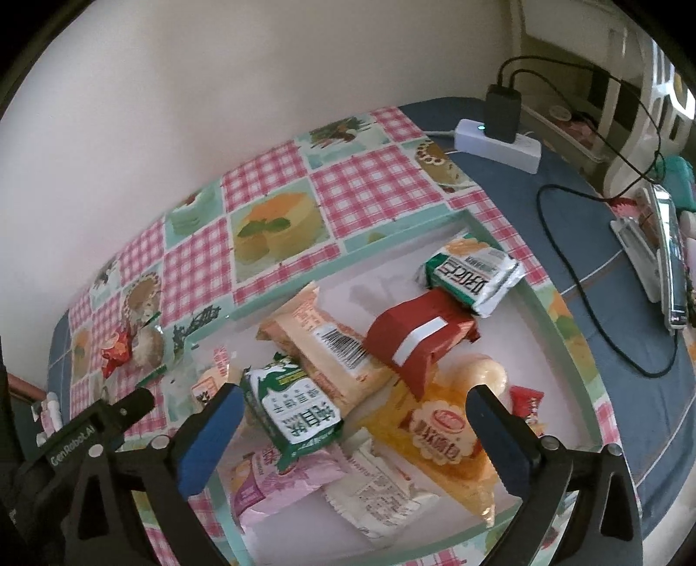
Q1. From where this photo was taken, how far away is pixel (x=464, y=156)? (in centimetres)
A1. Pixel (x=464, y=156) sits about 27.7 centimetres away.

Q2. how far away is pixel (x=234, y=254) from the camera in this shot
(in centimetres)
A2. Close to 28.5 centimetres.

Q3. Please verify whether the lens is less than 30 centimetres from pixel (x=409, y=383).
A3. Yes.

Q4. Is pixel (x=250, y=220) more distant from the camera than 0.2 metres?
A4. Yes.

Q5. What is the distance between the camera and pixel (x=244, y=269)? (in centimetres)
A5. It's roughly 27.3 centimetres from the lens.

